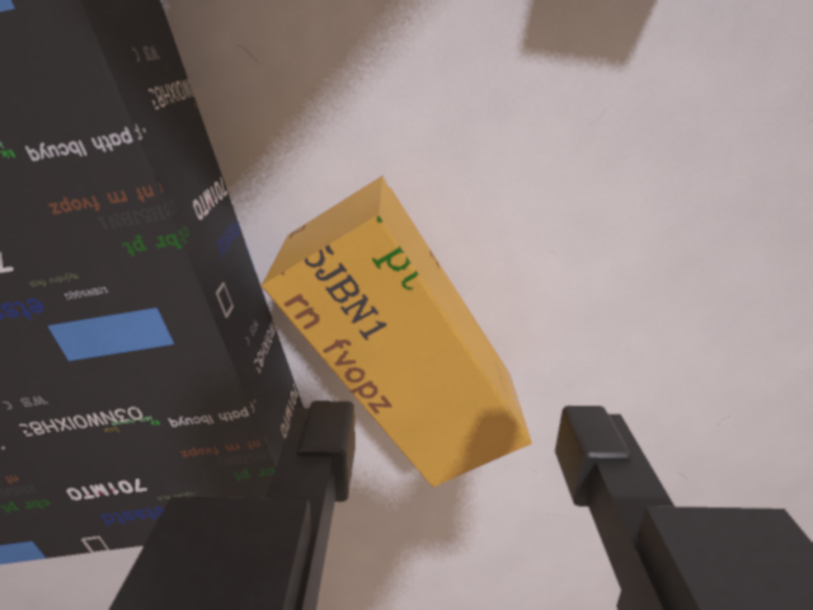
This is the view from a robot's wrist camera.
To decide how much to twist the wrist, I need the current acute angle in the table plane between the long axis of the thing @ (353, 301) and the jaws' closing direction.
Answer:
~58°
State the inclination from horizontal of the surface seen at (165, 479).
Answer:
~0°
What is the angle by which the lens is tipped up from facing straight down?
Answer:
~29°
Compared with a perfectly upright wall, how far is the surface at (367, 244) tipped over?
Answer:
~90°
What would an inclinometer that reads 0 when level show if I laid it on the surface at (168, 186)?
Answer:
~90°
